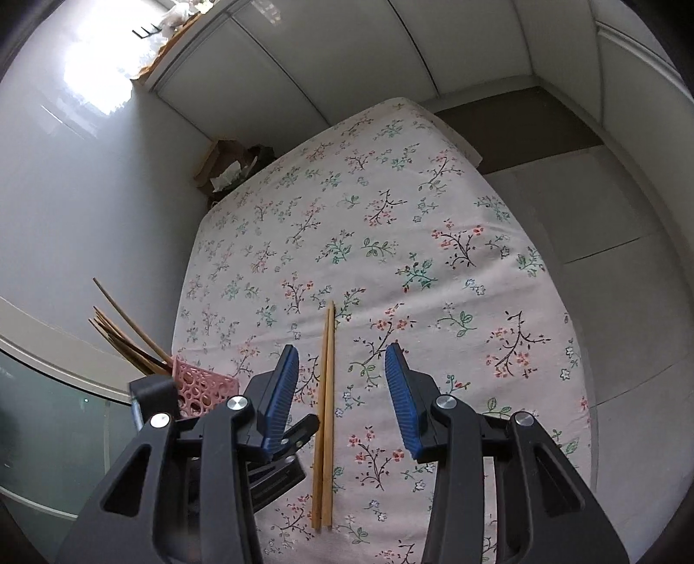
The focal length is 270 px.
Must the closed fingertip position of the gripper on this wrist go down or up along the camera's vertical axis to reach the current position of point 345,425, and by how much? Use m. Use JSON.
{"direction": "down", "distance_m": 0.092}

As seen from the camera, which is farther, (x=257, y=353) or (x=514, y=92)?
(x=514, y=92)

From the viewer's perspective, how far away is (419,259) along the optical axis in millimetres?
259

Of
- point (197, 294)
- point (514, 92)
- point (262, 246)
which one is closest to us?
point (262, 246)

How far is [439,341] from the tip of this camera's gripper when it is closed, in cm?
11.9

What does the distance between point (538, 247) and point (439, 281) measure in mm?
420

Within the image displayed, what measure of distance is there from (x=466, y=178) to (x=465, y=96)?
2.453 feet

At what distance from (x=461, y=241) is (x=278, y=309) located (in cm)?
23.3

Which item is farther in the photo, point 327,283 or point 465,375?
point 327,283

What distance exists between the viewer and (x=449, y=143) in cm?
30.9

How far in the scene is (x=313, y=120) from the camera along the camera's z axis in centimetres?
80.8

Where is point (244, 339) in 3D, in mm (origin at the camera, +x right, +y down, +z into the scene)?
(-136, 72, 351)

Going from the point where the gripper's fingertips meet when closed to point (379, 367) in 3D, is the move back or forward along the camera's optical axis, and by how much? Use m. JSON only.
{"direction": "forward", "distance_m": 0.106}

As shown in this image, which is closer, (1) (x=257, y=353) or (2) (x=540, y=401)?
(2) (x=540, y=401)

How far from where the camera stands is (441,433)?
65 mm

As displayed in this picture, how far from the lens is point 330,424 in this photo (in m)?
0.233

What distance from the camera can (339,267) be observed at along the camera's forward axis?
31.3 cm

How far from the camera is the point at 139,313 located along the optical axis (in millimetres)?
517

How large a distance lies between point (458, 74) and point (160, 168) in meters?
1.012

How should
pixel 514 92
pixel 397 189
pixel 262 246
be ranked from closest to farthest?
pixel 397 189 < pixel 262 246 < pixel 514 92

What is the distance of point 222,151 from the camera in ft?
2.439

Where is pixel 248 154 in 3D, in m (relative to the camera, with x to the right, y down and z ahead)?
(-0.292, -0.413, 0.722)

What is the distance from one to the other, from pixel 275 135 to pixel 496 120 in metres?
0.779

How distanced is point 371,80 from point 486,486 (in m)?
0.976

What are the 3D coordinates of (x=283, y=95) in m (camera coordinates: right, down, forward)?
(-0.196, -0.643, 0.709)

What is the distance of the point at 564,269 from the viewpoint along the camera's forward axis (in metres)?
0.419

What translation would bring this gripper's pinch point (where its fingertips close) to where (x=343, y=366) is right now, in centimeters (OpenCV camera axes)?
(0.0, 4.1, 12.7)
